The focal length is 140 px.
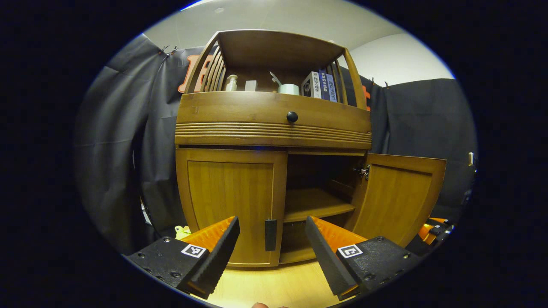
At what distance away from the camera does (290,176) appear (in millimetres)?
643

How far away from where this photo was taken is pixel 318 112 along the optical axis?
30.0cm

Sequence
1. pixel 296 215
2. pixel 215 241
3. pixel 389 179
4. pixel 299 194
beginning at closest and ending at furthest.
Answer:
pixel 215 241 → pixel 389 179 → pixel 296 215 → pixel 299 194

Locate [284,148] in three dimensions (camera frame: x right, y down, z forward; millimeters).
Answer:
(22, -18, 305)

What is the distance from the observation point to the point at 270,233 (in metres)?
0.303

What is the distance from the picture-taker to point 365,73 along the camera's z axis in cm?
86.7

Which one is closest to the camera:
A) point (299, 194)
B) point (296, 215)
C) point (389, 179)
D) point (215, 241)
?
point (215, 241)

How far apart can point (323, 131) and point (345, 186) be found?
0.869ft

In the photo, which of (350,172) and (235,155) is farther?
(350,172)

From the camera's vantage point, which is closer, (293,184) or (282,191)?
(282,191)

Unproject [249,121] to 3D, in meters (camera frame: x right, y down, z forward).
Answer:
(-0.053, -0.082, 0.277)

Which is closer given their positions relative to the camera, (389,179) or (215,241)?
(215,241)

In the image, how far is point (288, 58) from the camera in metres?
0.516

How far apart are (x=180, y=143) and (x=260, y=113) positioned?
0.193 m

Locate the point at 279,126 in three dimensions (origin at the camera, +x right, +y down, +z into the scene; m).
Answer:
(0.010, -0.071, 0.288)

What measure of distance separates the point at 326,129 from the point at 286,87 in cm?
25.9

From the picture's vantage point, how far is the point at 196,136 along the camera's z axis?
258 millimetres

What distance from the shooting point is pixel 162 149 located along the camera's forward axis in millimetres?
530

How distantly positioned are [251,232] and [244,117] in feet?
1.063

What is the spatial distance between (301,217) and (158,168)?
0.700 m

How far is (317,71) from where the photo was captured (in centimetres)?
60.7

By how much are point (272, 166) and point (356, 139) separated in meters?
0.241

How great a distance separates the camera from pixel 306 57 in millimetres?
495
